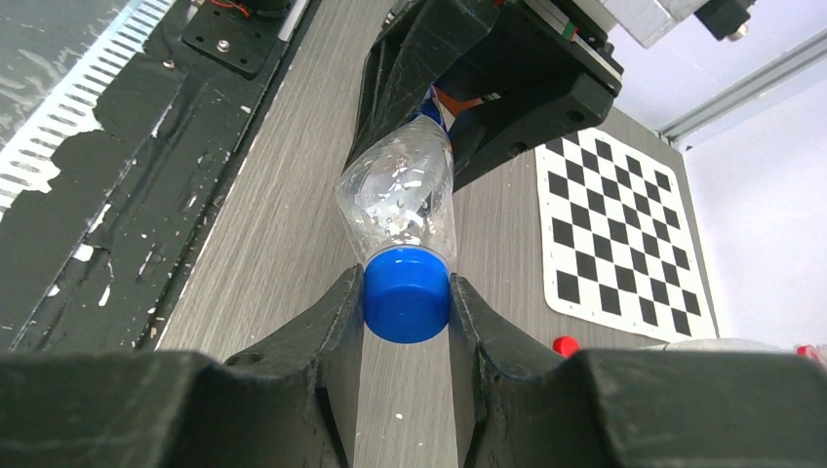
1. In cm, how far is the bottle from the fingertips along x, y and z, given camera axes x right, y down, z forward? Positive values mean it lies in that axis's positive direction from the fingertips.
(-0.5, -3.6, 1.9)
